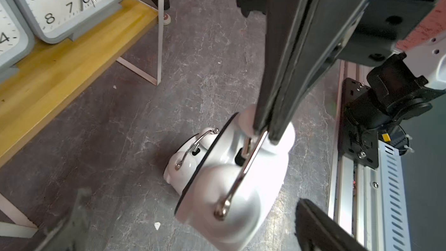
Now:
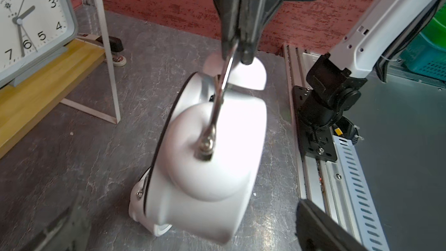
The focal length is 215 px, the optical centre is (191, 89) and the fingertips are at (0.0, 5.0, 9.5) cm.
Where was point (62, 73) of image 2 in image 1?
[116, 34]
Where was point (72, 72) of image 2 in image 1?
[125, 34]
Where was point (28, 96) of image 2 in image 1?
[84, 54]
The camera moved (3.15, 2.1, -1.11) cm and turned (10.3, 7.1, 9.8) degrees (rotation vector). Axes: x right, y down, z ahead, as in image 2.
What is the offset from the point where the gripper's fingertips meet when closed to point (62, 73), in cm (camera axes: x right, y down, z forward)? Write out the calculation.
In image 1: (116, 34)
Lens distortion: small
Without the rotation = (116, 34) rotated by (-10.3, -7.1, -9.8) degrees = (82, 88)
Shift in x = 82 − 62 = 20 px
Pixels from centre = 82 − 191 = -109 px
Depth = (focal length × move right − pixels from centre × move ahead) ÷ shift = (215 × 3.15 − (-109) × (-1.11)) ÷ 20 = (677.25 − 120.99) ÷ 20 = 556.26 ÷ 20 = 27.8 cm
Right of the camera = (x − centre x) × depth ÷ focal length = (62 − 191) × 27.8 ÷ 215 = -16.7 cm
Down from the camera = (y − centre y) × depth ÷ focal length = (73 − 89) × 27.8 ÷ 215 = -2.1 cm
Offset = (right, down, depth) − fingertips = (-16.7, -2.1, 27.8) − (0.0, 5.0, 9.5) = (-16.7, -7.1, 18.3) cm
Between the fingers? no
